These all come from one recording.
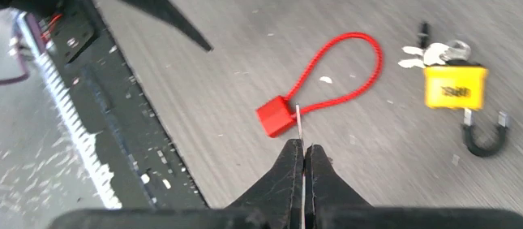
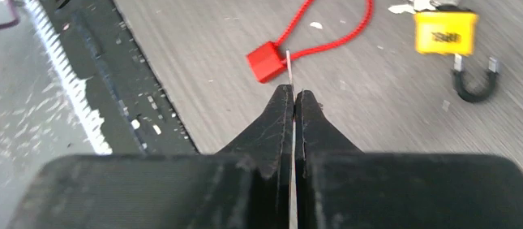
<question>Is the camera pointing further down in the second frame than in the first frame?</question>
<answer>yes</answer>
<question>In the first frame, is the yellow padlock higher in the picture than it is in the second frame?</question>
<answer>no</answer>
